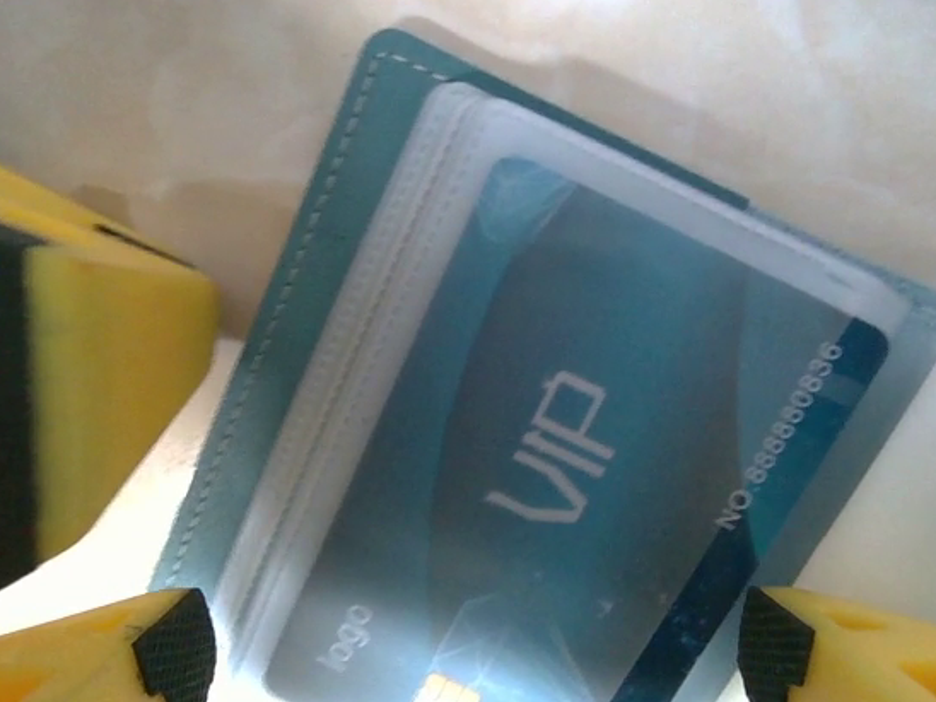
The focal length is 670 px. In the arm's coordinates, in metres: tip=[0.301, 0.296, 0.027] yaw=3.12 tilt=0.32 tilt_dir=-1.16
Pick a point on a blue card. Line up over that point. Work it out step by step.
Blue card: at (610, 514)
Spot straight below the gripper: (481, 605)
Offset right in the image: about 0.018 m
Offset up in the image: about 0.015 m
Image right, in the arm's axes = (cos(yaw), sin(yaw)) = (cos(3.12), sin(3.12)) = (-1.000, 0.022)
Image up, in the arm's axes = (-sin(yaw), cos(yaw)) = (-0.022, -1.000)
Move = offset right * image right + offset up * image up = 0.018 * (-1.000, 0.022) + 0.015 * (-0.022, -1.000) = (-0.018, -0.015) m
Goal = tip + move = (0.301, 0.296) + (-0.018, -0.015) = (0.283, 0.281) m
Distance to move = sqrt((-0.018)^2 + (-0.015)^2) = 0.023 m
Lined up already (within 0.02 m)? 0.023 >= 0.02, so no
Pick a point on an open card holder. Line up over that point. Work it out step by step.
Open card holder: at (337, 207)
Spot straight below the gripper: (481, 605)
Offset right in the image: about -0.021 m
Offset up in the image: about 0.058 m
Image right, in the arm's axes = (cos(yaw), sin(yaw)) = (cos(3.12), sin(3.12)) = (-1.000, 0.022)
Image up, in the arm's axes = (-sin(yaw), cos(yaw)) = (-0.022, -1.000)
Move = offset right * image right + offset up * image up = -0.021 * (-1.000, 0.022) + 0.058 * (-0.022, -1.000) = (0.020, -0.058) m
Goal = tip + move = (0.301, 0.296) + (0.020, -0.058) = (0.321, 0.238) m
Distance to move = sqrt(0.020^2 + (-0.058)^2) = 0.061 m
Lined up already (within 0.02 m)? 0.061 >= 0.02, so no
